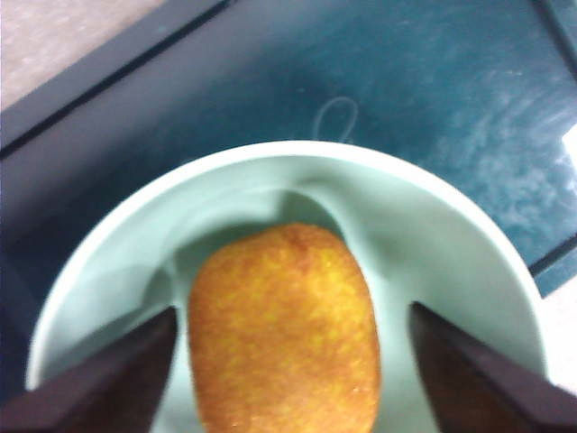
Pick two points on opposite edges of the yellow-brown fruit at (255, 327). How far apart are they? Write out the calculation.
Actual size ~ 5.1 cm
Opposite edges: (188, 327), (376, 327)
Size in the image = 376 - 188 = 188 px
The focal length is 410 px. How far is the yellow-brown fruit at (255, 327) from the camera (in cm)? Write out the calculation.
Distance = focal length * actual size / size in the image = 410 * 5.1 / 188 = 11.1 cm
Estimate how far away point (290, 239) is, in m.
0.113
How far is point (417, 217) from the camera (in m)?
0.117
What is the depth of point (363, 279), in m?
0.117
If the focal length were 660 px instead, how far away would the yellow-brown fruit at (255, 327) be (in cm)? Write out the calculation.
Distance = focal length * actual size / size in the image = 660 * 5.1 / 188 = 17.9 cm
